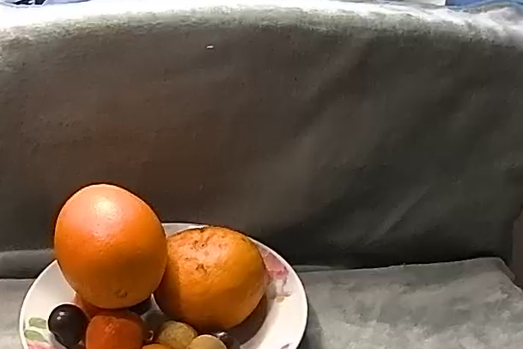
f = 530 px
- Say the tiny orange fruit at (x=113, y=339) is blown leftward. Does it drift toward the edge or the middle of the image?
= the edge
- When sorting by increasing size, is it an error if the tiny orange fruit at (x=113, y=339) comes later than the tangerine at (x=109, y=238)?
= yes
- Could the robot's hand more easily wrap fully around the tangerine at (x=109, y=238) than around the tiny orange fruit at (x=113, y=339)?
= no
